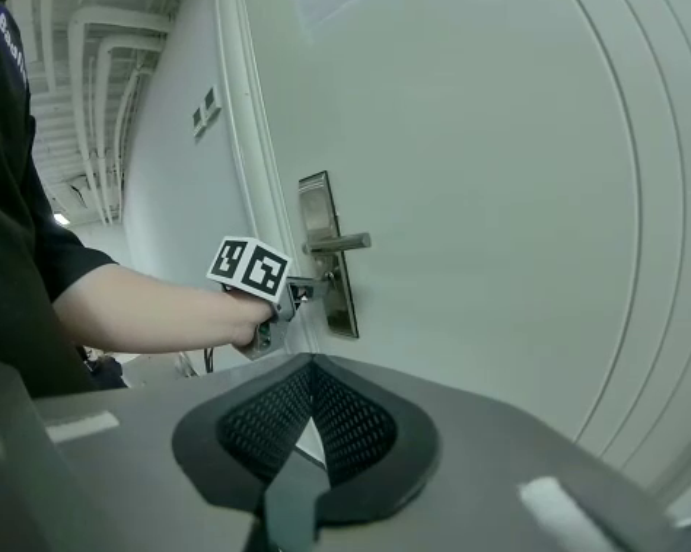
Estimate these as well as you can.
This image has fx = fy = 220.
So how much further back is the spot at pixel 327,277 than the spot at pixel 486,347, then?
Answer: approximately 0.112 m
Tell me how far into the scene the spot at pixel 318,206 sits, measured from the camera.
Answer: approximately 0.396 m
How much distance lies between the spot at pixel 505,258 and the spot at pixel 500,280, point to point?
Answer: approximately 0.032 m
Hey, which is nearer the camera, the spot at pixel 296,158 or the spot at pixel 500,280?
Answer: the spot at pixel 500,280
